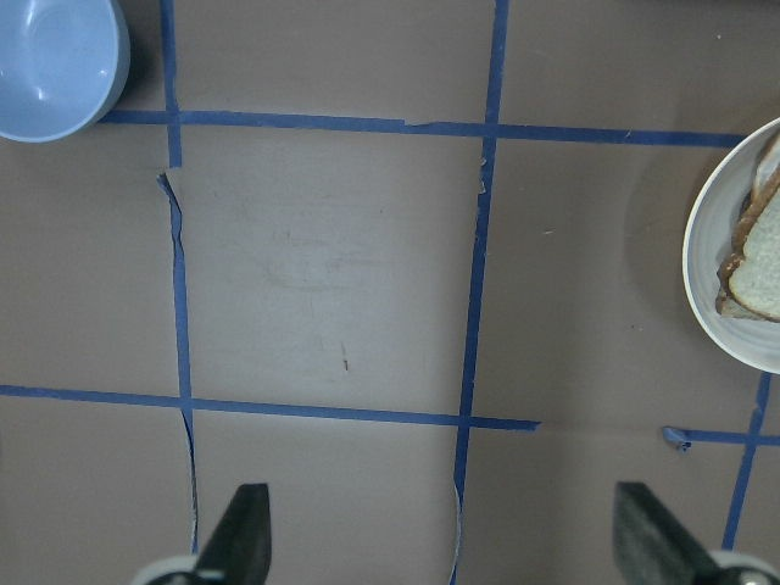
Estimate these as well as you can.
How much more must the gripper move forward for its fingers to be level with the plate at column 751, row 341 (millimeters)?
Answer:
About 279 millimeters.
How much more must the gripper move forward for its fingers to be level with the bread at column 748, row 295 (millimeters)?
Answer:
About 263 millimeters.
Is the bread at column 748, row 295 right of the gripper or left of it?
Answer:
Going by the photo, right.
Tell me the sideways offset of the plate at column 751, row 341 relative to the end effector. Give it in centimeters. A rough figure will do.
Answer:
26 centimeters right, roughly.
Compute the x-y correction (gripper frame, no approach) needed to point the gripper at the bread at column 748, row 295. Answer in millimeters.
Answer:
You'd move 248 millimeters right and 28 millimeters up.
